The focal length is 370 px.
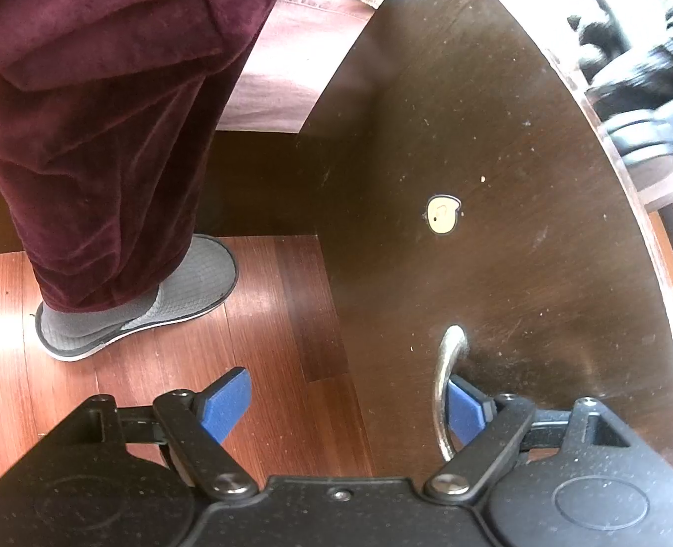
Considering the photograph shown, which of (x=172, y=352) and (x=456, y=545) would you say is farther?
(x=172, y=352)

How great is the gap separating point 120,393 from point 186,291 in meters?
0.156

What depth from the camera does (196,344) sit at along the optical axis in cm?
44.7

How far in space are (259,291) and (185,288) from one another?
115 mm

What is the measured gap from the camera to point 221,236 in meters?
0.511

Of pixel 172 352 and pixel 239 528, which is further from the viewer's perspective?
pixel 172 352

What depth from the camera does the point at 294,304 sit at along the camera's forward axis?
53.7 centimetres

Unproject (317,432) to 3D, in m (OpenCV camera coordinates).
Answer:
(-0.027, 0.220, 0.481)

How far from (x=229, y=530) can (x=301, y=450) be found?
0.460m

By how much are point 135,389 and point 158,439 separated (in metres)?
0.385

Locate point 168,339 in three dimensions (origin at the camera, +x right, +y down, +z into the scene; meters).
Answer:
(-0.215, 0.082, 0.433)

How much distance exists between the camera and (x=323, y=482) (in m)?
0.062

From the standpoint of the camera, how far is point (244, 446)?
42.8cm

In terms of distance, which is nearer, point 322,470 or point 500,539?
point 500,539

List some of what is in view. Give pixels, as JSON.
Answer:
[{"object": "silver drawer handle", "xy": [444, 381]}]

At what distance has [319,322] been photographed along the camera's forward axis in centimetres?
54.5

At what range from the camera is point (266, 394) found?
1.537 ft

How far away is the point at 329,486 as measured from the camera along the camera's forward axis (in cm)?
6.0
